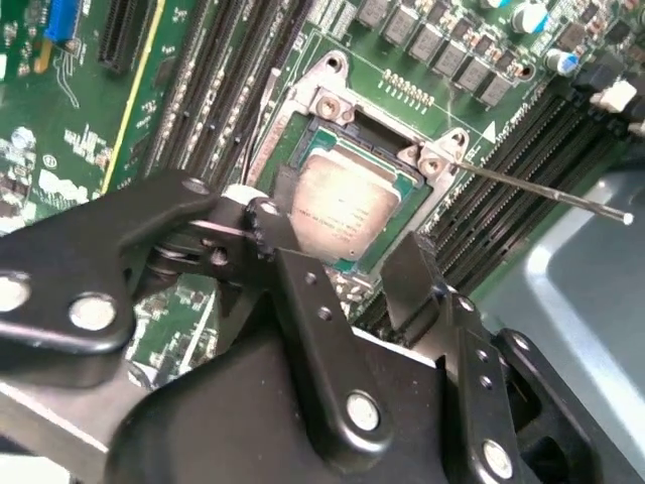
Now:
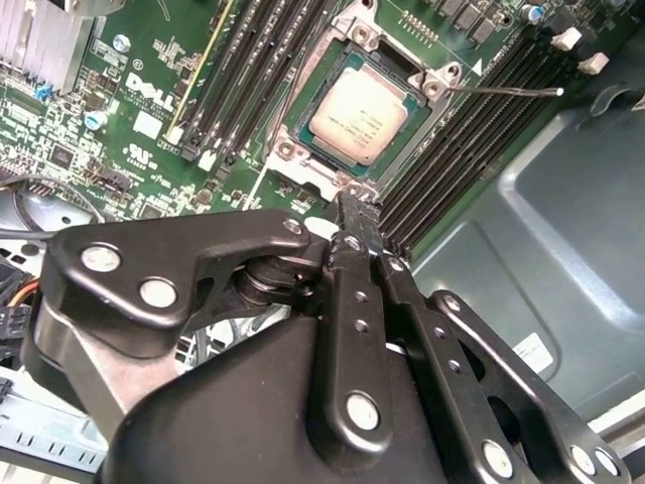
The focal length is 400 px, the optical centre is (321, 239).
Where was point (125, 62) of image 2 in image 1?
[33, 158]
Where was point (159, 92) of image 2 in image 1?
[82, 190]
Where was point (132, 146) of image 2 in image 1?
hidden
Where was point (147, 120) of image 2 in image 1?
hidden
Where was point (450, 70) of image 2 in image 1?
[454, 137]
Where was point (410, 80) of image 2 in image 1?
[401, 155]
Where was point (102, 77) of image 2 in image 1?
[8, 178]
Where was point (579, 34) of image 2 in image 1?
[634, 90]
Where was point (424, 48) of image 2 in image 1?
[417, 115]
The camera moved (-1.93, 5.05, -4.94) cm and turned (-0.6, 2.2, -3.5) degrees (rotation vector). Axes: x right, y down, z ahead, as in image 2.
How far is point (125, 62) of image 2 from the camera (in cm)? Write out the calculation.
Match in image 1: (33, 158)
Lens distortion: small
Without the rotation = (33, 158) rotated by (0.6, -2.2, 3.5) degrees = (14, 133)
Disparity in x = 14 − 125 = -111 px
Pixels from centre = 14 − 321 = -307 px
Depth = (focal length × move right − pixels from centre × move ahead) / disparity = (400 × (-1.93) − (-307) × (-4.94)) / (-111) = (-772 − 1516.58) / (-111) = -2288.58 / (-111) = 20.6 cm
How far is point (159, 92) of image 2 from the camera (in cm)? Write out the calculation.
Match in image 1: (82, 190)
Lens distortion: small
Without the rotation = (82, 190) rotated by (0.6, -2.2, 3.5) degrees = (64, 169)
Disparity in x = 64 − 159 = -95 px
Pixels from centre = 64 − 321 = -257 px
Depth = (focal length × move right − pixels from centre × move ahead) / disparity = (400 × (-1.93) − (-257) × (-4.94)) / (-95) = (-772 − 1269.58) / (-95) = -2041.58 / (-95) = 21.5 cm
